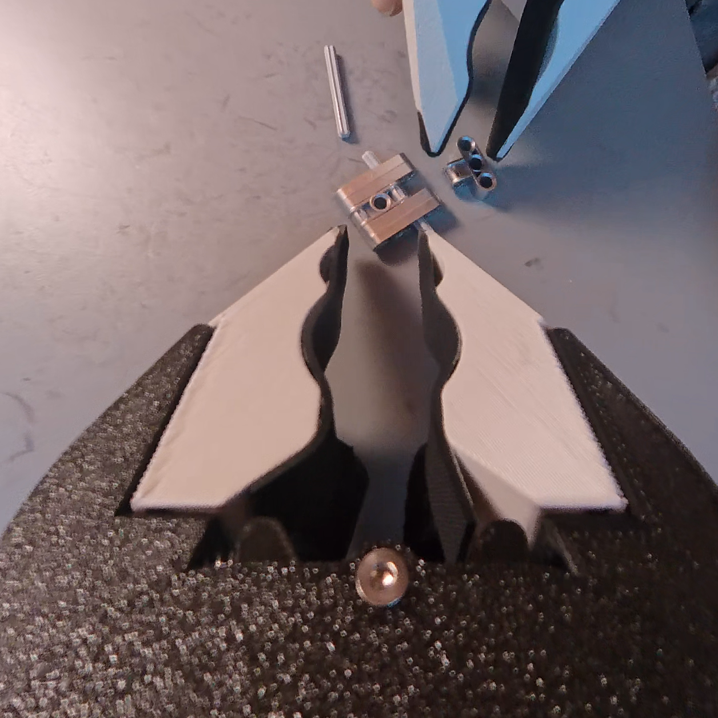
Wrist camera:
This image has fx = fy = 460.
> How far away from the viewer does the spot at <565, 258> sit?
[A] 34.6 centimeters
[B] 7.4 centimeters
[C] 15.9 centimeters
C
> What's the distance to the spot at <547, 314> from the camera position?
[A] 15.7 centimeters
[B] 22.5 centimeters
A
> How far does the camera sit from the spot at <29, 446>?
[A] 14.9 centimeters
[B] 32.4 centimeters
A
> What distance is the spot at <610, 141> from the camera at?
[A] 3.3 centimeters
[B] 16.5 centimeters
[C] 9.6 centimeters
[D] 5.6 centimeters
B
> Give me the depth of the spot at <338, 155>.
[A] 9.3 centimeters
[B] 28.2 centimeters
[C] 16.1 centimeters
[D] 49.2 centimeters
C
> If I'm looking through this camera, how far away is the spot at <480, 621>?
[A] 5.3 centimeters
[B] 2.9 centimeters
A
